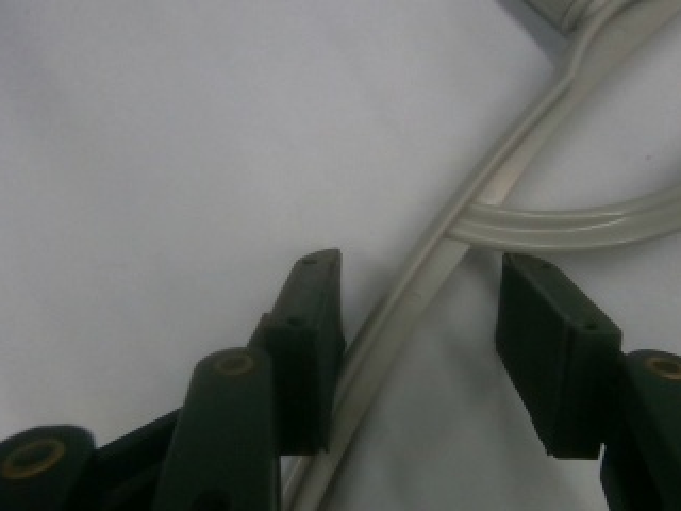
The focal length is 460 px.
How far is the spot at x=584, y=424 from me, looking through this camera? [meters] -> Roughly 0.066 m
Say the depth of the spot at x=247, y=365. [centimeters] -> Roughly 6.6 cm
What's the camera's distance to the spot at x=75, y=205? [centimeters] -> Roughly 12.0 cm
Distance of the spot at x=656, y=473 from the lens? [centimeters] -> Roughly 4.9 cm
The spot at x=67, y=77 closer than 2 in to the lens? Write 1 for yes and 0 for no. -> 0
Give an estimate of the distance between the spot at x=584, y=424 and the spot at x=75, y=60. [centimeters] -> Roughly 14.1 cm
